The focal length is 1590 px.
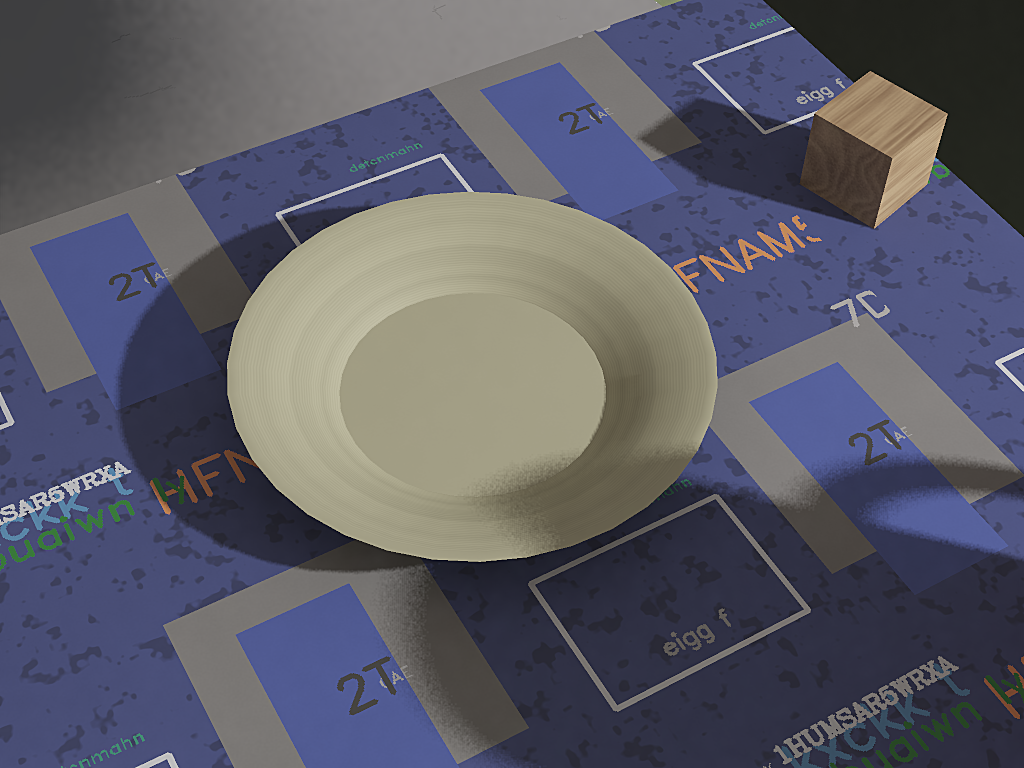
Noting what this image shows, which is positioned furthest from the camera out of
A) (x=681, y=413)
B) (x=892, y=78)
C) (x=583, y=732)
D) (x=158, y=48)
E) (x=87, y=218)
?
(x=892, y=78)

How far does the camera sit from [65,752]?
397 millimetres

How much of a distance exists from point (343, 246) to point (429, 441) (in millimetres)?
74

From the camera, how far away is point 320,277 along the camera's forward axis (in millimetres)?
487

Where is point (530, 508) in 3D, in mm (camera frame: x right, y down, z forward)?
(5, 34, 436)

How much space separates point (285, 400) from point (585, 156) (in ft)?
0.497

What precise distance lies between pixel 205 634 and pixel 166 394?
8.5 centimetres

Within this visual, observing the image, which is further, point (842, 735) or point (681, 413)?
point (681, 413)

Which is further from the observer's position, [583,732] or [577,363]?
[577,363]

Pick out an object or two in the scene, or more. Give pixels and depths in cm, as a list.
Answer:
- cube (872, 148): 50.6 cm

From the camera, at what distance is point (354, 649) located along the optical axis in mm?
418

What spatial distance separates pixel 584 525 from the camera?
0.424m

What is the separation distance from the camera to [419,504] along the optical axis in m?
0.438

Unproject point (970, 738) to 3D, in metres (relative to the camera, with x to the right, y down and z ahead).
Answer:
(0.117, 0.090, 0.405)

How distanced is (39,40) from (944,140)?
60.8cm

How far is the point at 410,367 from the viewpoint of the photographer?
47.7cm

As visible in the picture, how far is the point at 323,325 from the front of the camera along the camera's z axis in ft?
1.573

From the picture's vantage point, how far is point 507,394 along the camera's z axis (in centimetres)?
47.1
